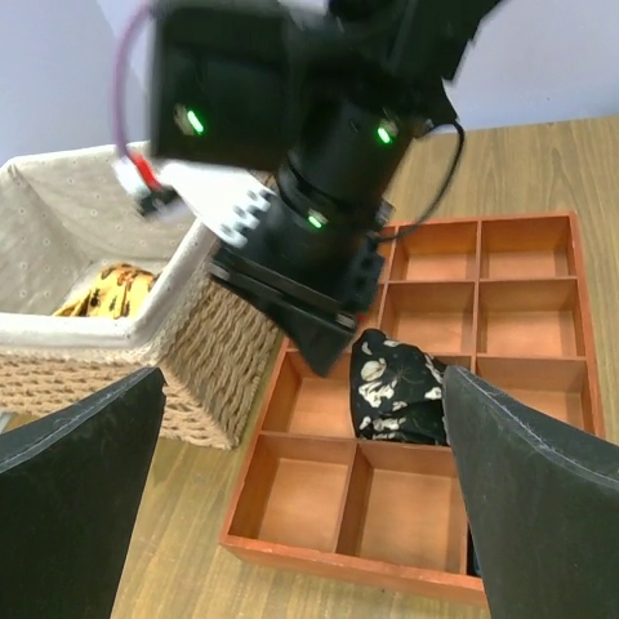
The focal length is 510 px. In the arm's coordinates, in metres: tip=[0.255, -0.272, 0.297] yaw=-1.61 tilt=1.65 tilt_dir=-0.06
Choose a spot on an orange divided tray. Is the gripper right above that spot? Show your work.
Orange divided tray: pixel (488, 293)
Going straight down, the gripper lands at: (434, 617)
Gap right in the image ≈ 0.096 m
Gap up in the image ≈ 0.256 m
Image right, in the arm's axes = (cos(yaw), sin(yaw)) = (cos(-1.61), sin(-1.61)) = (-0.039, -0.999)
Image up, in the arm's axes = (-sin(yaw), cos(yaw)) = (0.999, -0.039)
Move = gap right × image right + gap up × image up = 0.096 × (-0.039, -0.999) + 0.256 × (0.999, -0.039) = (0.252, -0.106) m
New position = tip + move = (0.255, -0.272) + (0.252, -0.106) = (0.507, -0.378) m
Length of the move = √(0.252² + (-0.106)²) = 0.273 m
Lined up (within 0.02 m)? 0.273 ≥ 0.02, so no
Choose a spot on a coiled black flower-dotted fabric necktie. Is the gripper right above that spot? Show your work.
Coiled black flower-dotted fabric necktie: pixel (396, 381)
Going straight down, the gripper lands at: (434, 617)
Gap right in the image ≈ 0.007 m (measured parallel to the ground, though from here the point appears left of the landing spot)
Gap up in the image ≈ 0.129 m
Image right, in the arm's axes = (cos(yaw), sin(yaw)) = (cos(-1.61), sin(-1.61)) = (-0.039, -0.999)
Image up, in the arm's axes = (-sin(yaw), cos(yaw)) = (0.999, -0.039)
Move = gap right × image right + gap up × image up = 0.007 × (-0.039, -0.999) + 0.129 × (0.999, -0.039) = (0.129, -0.012) m
New position = tip + move = (0.255, -0.272) + (0.129, -0.012) = (0.384, -0.284) m
Length of the move = √(0.129² + (-0.012)²) = 0.130 m
Lined up (within 0.02 m)? 0.130 ≥ 0.02, so no
